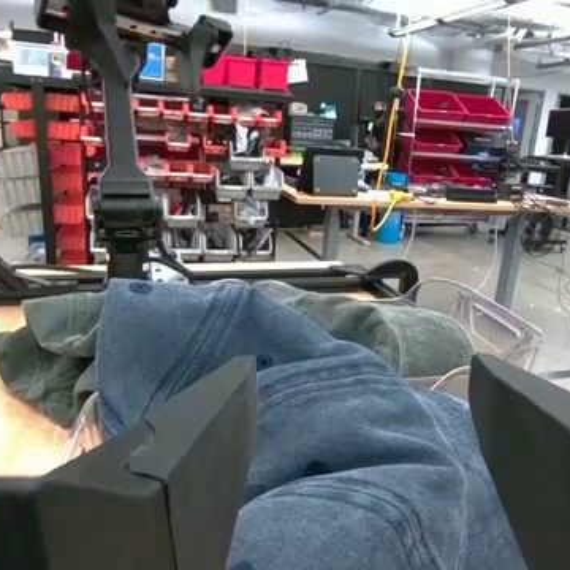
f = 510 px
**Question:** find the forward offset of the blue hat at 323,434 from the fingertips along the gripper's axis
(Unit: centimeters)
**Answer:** 10.4

